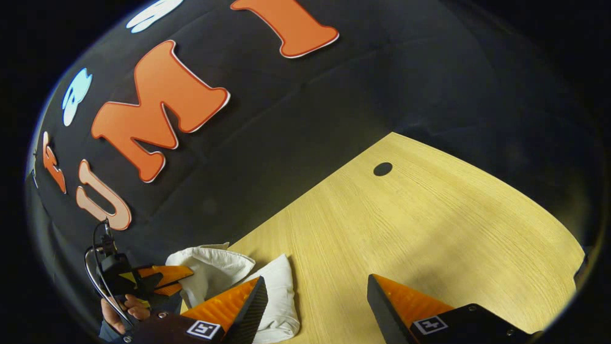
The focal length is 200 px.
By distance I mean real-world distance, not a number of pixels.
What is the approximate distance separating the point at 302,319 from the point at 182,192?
0.503 metres

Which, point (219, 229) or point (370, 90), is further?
point (219, 229)

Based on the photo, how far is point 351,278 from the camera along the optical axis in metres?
0.298

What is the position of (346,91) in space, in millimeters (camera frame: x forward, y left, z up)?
(490, -110, 254)

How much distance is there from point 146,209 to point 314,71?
2.289 ft

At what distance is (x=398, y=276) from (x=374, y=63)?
587mm

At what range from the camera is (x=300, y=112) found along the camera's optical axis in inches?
19.41

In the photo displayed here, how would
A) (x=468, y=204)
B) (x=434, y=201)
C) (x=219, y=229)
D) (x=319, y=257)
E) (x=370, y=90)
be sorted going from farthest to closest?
(x=219, y=229) → (x=370, y=90) → (x=319, y=257) → (x=434, y=201) → (x=468, y=204)

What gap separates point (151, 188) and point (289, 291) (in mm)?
515

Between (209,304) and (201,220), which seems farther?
(201,220)

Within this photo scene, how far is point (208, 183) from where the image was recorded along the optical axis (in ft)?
1.712

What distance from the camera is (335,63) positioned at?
1.440 feet

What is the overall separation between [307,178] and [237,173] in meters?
0.214

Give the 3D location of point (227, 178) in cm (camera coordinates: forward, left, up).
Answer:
(53.2, 22.4, -1.6)

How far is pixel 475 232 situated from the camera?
210 mm

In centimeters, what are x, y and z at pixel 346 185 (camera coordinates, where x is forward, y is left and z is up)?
(53.9, -11.4, -4.1)

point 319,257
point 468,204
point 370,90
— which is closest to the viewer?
point 468,204

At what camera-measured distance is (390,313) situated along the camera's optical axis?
7.3 centimetres

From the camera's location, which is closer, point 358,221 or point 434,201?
point 434,201

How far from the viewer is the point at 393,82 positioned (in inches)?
19.77

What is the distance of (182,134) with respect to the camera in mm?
424

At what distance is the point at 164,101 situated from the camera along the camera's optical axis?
1.177 feet

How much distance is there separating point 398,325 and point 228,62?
0.543 metres
